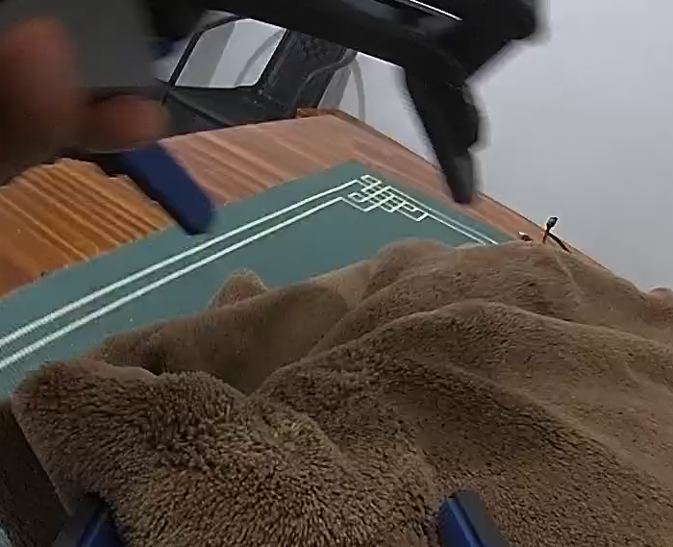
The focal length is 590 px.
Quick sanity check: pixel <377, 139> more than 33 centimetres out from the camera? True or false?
True.
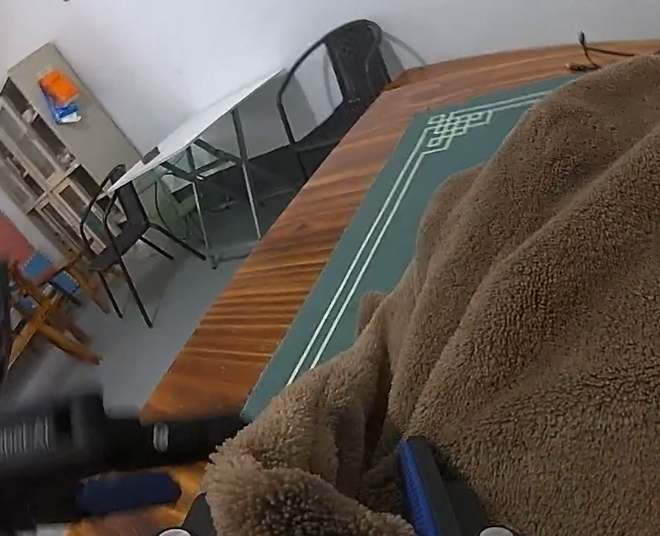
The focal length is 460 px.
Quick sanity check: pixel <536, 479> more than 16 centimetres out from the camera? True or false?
False.
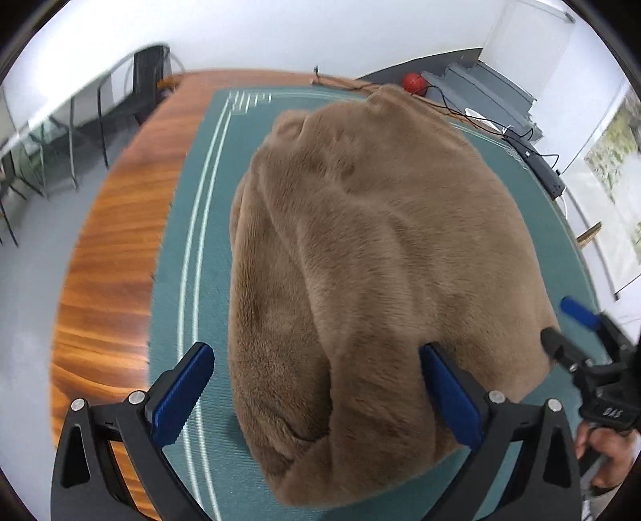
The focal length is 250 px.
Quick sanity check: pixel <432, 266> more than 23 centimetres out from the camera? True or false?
False.
